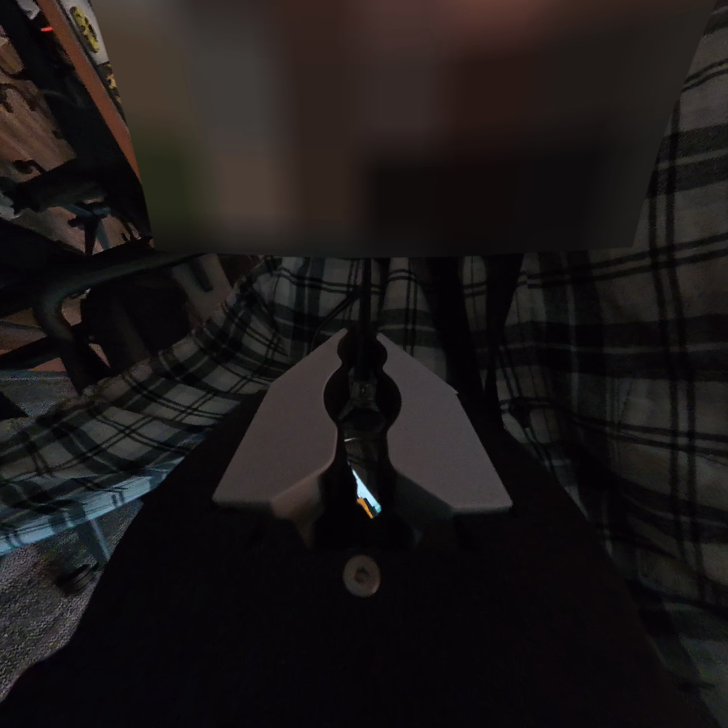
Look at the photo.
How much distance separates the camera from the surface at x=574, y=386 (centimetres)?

It's about 14.6 cm away.

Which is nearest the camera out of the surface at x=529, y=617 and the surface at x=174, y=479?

The surface at x=529, y=617, it seems.

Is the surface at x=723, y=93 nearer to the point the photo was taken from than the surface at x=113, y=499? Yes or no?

yes

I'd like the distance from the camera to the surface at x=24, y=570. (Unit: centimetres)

71.1 cm from the camera.

